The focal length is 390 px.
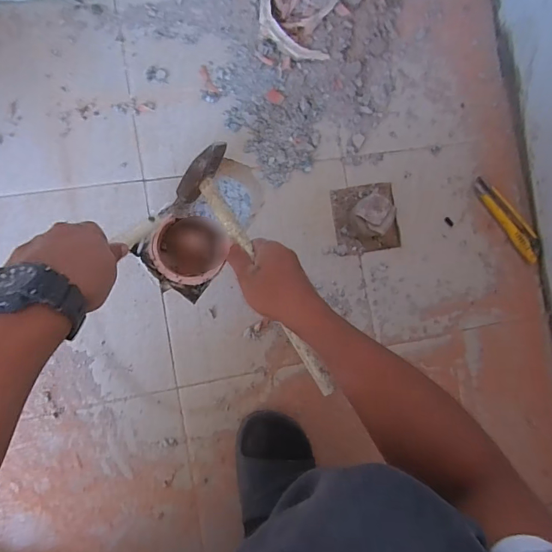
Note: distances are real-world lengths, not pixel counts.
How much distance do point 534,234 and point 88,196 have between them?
0.706 meters

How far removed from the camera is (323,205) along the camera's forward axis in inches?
24.10

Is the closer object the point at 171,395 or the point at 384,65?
the point at 171,395

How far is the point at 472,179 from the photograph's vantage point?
65.4cm

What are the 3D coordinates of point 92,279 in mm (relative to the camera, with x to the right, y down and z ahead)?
(-160, 3, 342)

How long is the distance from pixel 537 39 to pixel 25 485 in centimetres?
99.9

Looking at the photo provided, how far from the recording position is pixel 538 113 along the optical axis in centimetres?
64.4

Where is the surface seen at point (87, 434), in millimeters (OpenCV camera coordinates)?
(-259, 217, 536)

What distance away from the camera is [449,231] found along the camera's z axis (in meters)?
0.645

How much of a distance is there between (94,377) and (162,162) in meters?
0.319

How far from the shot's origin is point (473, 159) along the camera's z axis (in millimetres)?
664

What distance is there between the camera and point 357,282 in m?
0.611

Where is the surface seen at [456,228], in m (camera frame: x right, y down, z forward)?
(0.299, -0.079, 0.648)

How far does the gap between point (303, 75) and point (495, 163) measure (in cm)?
36.5

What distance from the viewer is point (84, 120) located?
0.557 m

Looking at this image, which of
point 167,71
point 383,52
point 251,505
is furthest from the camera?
point 383,52

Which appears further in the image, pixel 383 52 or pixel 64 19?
pixel 383 52

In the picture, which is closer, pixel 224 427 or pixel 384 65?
pixel 224 427

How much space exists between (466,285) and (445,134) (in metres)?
0.256

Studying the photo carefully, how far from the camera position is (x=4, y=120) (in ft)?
1.779

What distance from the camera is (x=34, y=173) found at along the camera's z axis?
54.4 cm

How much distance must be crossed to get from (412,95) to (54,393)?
70.8 centimetres

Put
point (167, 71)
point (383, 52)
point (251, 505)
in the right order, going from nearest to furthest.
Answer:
1. point (251, 505)
2. point (167, 71)
3. point (383, 52)
